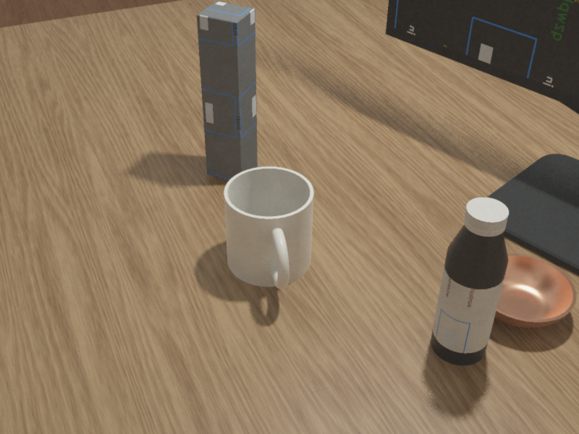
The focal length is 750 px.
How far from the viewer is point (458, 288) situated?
562 mm

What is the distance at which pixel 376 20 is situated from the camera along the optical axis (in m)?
1.160

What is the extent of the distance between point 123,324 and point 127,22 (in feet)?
2.115

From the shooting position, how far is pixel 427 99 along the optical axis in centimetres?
96.1

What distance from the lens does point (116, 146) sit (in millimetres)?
862

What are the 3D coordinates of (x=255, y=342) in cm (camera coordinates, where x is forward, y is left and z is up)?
(62.3, 2.9, -10.5)

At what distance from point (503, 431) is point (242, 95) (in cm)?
39.7

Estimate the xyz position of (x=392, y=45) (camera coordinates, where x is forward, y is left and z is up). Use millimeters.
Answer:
(1089, -150, 251)

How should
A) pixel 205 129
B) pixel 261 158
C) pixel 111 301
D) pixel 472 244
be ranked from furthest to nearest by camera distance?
pixel 261 158 → pixel 205 129 → pixel 111 301 → pixel 472 244

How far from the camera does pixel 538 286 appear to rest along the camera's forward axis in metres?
0.670

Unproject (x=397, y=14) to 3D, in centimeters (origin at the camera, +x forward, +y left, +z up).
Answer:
(81.6, -11.8, 22.1)

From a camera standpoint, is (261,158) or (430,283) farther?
(261,158)

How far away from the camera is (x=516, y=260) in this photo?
677 mm

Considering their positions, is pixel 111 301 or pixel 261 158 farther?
pixel 261 158

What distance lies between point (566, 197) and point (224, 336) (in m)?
0.391

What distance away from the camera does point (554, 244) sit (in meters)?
0.715

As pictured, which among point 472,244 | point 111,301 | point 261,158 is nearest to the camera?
point 472,244

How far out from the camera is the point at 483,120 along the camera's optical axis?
3.018 ft

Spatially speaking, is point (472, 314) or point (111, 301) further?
point (111, 301)

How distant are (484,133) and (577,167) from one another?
4.72 inches

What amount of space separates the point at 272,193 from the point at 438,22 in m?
0.261

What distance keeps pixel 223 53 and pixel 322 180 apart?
0.181 meters

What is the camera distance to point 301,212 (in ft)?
2.103
